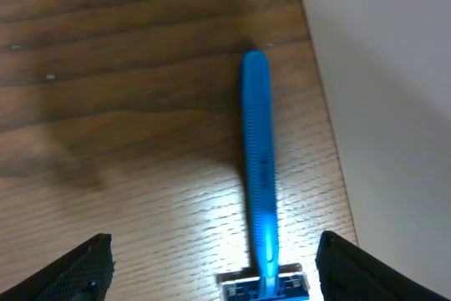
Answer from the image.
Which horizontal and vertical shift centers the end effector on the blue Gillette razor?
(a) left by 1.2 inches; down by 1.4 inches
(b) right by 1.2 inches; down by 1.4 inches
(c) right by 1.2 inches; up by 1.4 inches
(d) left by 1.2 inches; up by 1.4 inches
b
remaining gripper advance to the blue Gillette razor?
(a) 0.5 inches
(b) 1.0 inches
a
